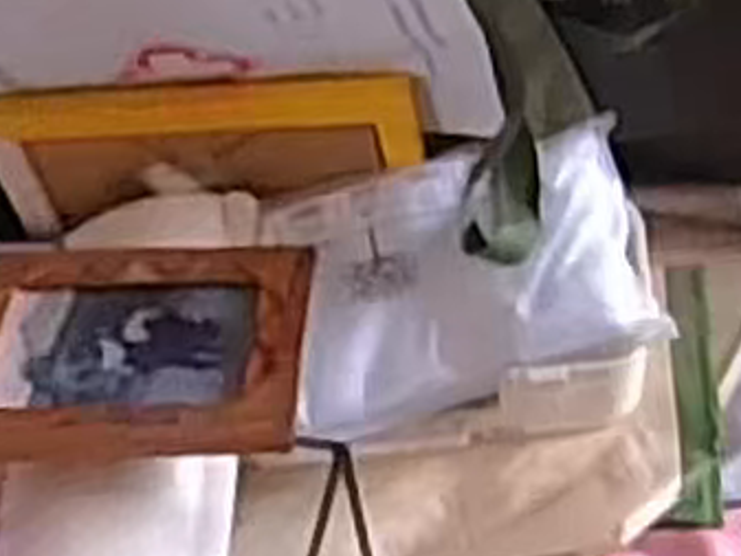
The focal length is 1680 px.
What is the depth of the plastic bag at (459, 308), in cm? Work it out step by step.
Endpoints: (306, 337), (646, 234)
True span ≈ 16.7 cm
Apparent span = √((646 - 306)² + (337 - 234)²) = 355 px
Distance = focal length × true span / apparent span = 1680 × 16.7 / 355 = 79.0 cm
